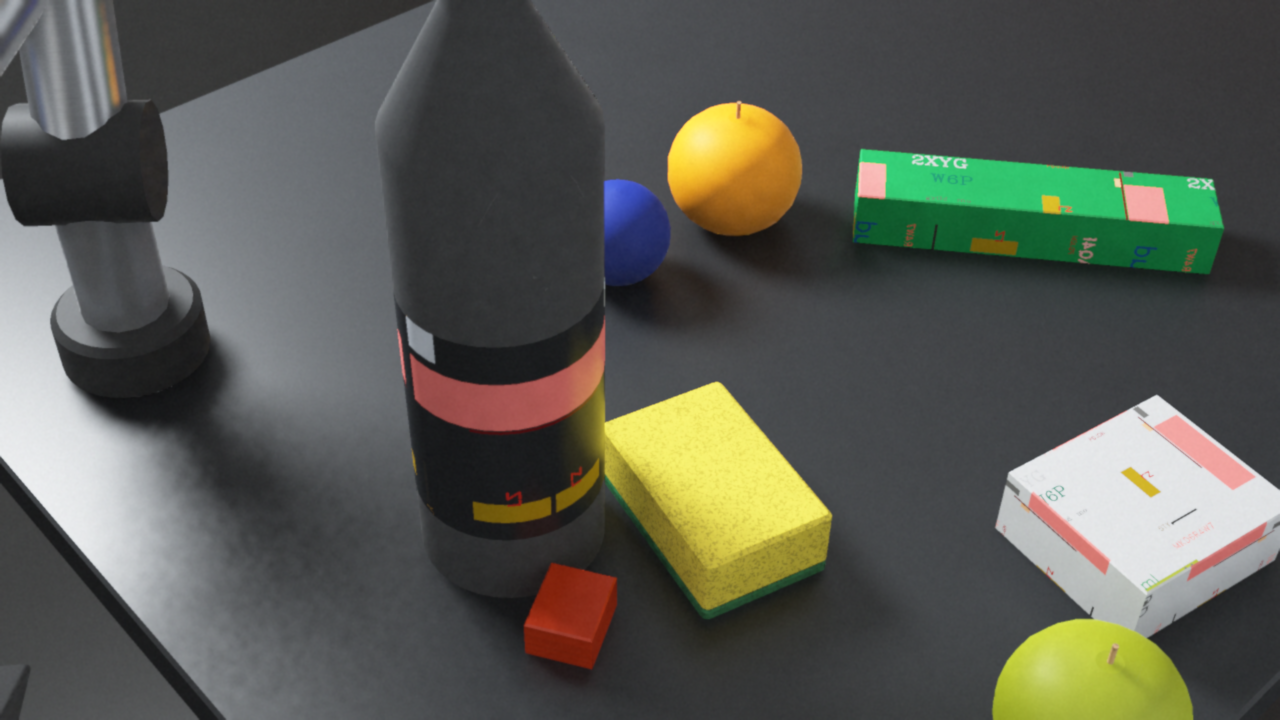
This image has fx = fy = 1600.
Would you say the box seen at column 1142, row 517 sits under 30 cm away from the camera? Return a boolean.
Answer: false
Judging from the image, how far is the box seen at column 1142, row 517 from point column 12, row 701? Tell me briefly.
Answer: 48.1 cm or so.
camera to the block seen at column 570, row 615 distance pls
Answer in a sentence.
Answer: Its depth is about 70.6 cm.
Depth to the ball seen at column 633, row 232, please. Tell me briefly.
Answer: 86.8 cm from the camera.
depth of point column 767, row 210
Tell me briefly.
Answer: Depth: 90.9 cm.
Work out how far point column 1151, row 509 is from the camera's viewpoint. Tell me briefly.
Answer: Estimated at 73.2 cm.
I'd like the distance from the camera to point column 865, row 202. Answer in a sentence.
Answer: The depth is 92.0 cm.
